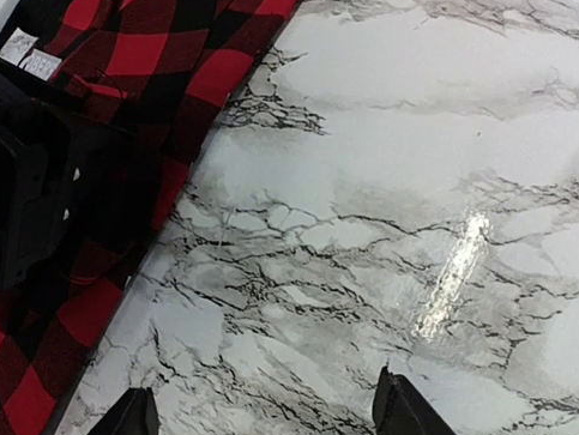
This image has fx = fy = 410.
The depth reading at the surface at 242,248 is 20 cm.
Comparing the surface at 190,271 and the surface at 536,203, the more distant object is the surface at 190,271.
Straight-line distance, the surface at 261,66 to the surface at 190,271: 13 cm.
